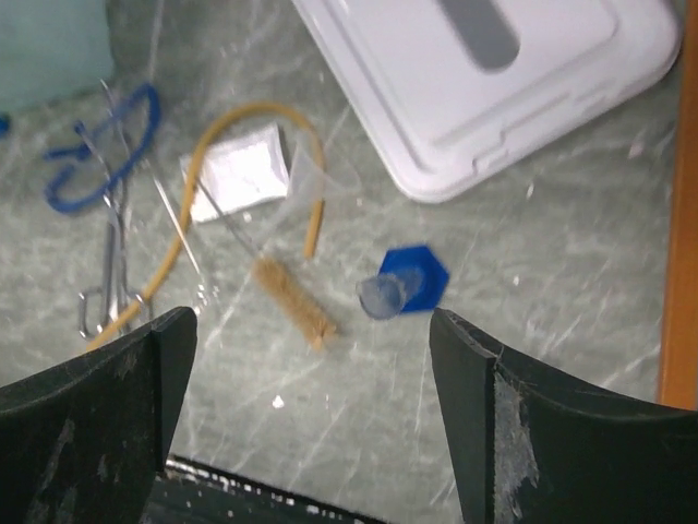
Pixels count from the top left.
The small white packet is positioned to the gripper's left.
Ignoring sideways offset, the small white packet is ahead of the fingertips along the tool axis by 231 mm.
